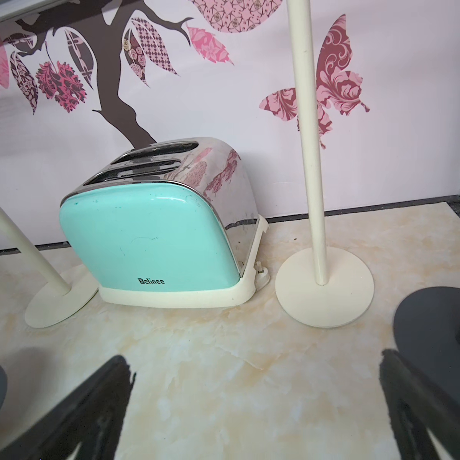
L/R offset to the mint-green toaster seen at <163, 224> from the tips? left 11.3 cm
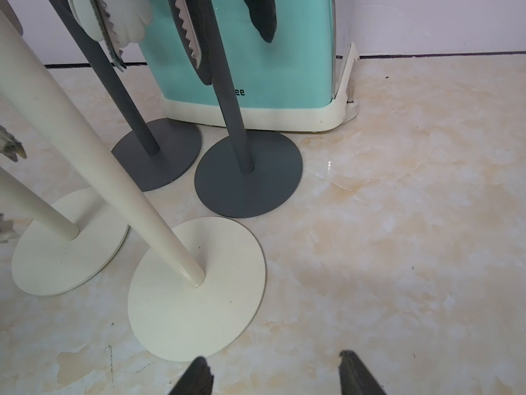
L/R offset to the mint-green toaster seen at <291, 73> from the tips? right 1.5 cm
